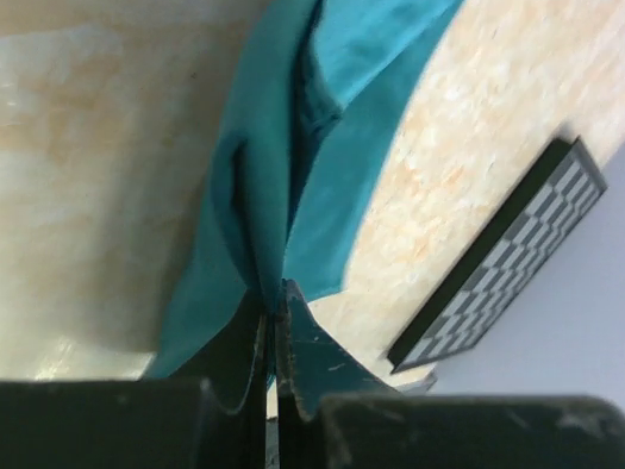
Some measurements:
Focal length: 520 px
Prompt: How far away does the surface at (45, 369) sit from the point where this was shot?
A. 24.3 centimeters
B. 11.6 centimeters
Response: A. 24.3 centimeters

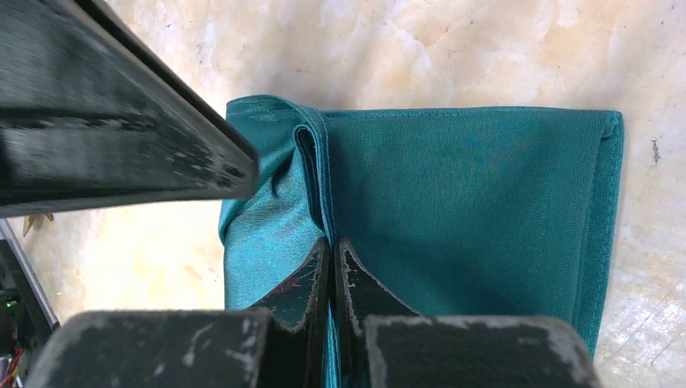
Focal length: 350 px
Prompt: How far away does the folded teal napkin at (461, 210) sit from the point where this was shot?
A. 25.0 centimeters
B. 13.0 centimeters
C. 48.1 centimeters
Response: B. 13.0 centimeters

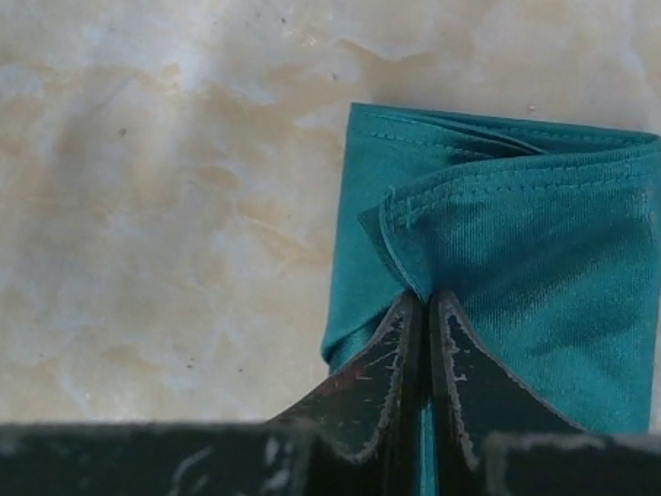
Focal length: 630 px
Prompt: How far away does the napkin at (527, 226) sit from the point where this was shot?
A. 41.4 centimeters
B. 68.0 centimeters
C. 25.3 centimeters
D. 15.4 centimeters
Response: D. 15.4 centimeters

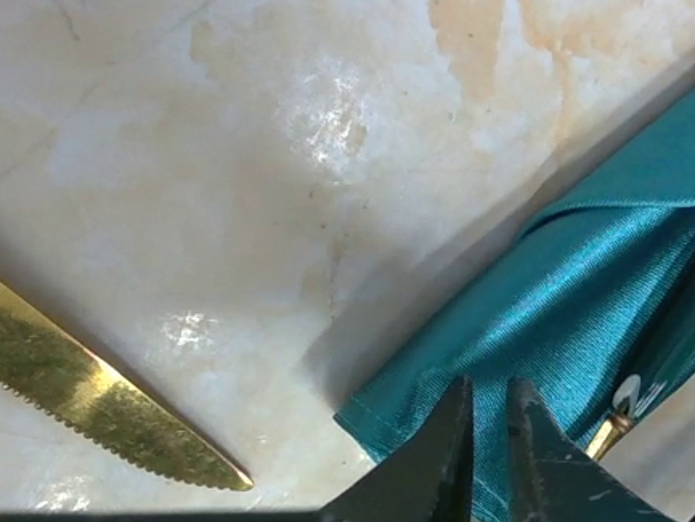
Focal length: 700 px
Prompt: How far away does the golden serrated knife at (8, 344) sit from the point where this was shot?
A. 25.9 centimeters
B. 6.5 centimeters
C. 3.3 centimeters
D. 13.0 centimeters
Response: D. 13.0 centimeters

